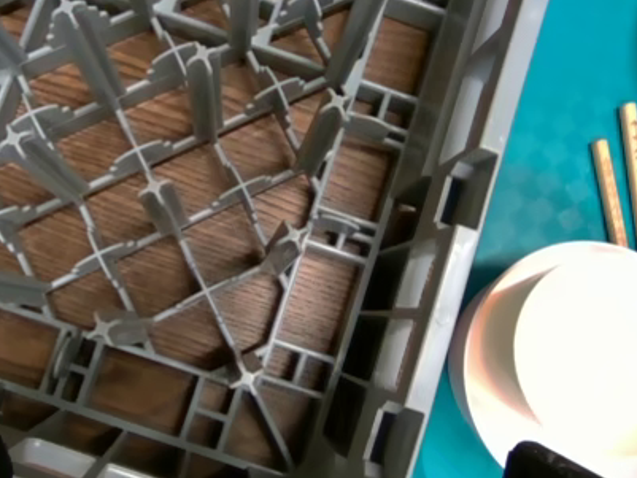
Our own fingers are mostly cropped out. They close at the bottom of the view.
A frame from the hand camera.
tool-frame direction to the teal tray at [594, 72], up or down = Up.
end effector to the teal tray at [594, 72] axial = 24.4 centimeters.
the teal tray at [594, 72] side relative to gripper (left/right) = Right.
